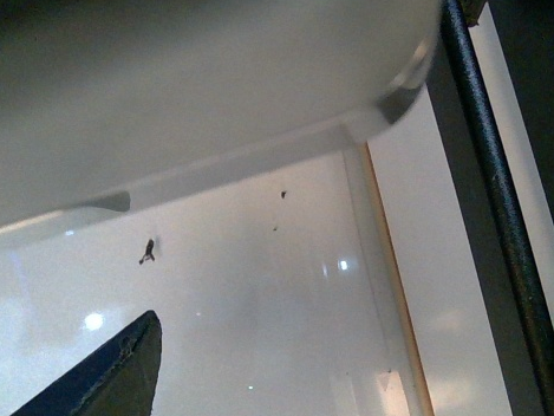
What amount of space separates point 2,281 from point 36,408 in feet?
0.571

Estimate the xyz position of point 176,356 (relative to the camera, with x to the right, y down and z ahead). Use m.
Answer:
(-0.048, 0.072, 0.231)

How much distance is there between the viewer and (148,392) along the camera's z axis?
9.6cm

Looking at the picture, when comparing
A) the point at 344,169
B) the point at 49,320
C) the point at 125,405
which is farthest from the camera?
the point at 344,169

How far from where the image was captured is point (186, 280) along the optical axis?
23.6 centimetres

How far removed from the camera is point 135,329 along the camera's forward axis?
94mm

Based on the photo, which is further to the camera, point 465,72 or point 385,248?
point 385,248

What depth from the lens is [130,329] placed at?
0.094m

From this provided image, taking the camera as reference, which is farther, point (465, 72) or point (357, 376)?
point (357, 376)

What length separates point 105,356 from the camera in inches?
3.36

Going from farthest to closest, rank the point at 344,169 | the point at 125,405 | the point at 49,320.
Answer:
the point at 344,169 > the point at 49,320 > the point at 125,405

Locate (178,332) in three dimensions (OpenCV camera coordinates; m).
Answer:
(-0.048, 0.061, 0.232)

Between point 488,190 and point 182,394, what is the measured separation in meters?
0.189

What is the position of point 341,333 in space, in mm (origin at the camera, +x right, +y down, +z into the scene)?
(34, 66, 244)

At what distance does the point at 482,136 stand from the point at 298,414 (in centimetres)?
18.9

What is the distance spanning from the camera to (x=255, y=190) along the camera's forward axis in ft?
0.813

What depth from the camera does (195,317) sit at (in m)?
0.235

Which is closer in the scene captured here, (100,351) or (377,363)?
(100,351)

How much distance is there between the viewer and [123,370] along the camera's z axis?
0.276ft

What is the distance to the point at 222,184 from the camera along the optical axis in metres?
0.246

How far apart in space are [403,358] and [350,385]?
0.032 meters

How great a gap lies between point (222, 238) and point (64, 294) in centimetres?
7.8

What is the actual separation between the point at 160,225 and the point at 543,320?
188 millimetres
